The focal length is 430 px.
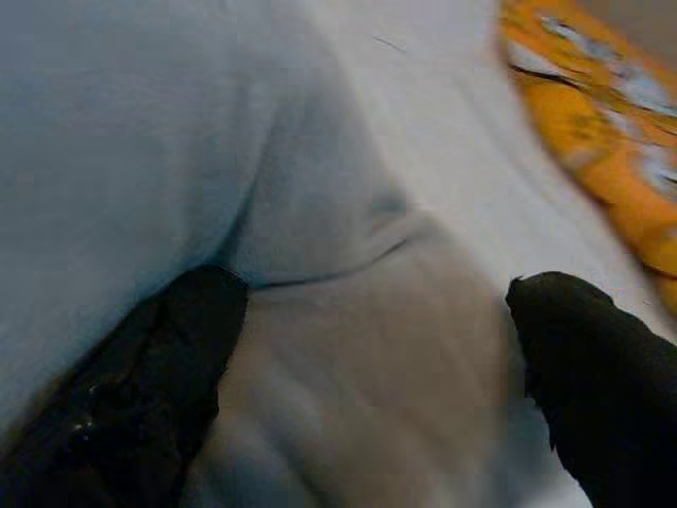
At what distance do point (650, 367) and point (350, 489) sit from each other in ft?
0.18

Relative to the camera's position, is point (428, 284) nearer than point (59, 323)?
No

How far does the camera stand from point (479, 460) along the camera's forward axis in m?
0.09

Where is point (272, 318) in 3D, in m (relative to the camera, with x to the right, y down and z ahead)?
(-0.016, 0.017, 0.103)

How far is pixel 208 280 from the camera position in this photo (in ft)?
0.29

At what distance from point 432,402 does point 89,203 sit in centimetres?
7.8

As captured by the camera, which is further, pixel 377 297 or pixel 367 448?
pixel 377 297

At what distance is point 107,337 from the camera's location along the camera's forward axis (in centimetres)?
7.4

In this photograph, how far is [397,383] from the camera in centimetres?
9.6

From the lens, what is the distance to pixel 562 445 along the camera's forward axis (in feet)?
0.26

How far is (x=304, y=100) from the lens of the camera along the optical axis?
102 millimetres

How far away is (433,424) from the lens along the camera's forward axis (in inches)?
3.63

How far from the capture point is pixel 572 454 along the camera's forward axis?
2.97 inches

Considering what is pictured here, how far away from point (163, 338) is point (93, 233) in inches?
0.88

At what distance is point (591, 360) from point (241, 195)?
7.6 centimetres

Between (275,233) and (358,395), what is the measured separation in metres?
0.04

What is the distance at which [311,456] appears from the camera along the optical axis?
8.5 centimetres

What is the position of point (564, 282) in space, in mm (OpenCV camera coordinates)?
(48, 7, 90)

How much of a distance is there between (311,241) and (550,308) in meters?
0.06

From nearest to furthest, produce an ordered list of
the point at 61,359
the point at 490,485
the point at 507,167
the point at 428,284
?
the point at 61,359 → the point at 490,485 → the point at 428,284 → the point at 507,167

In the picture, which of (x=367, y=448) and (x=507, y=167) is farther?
(x=507, y=167)

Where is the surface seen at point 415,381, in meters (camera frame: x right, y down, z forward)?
(0.017, 0.030, 0.096)

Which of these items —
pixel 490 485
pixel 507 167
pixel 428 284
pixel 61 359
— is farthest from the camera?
pixel 507 167
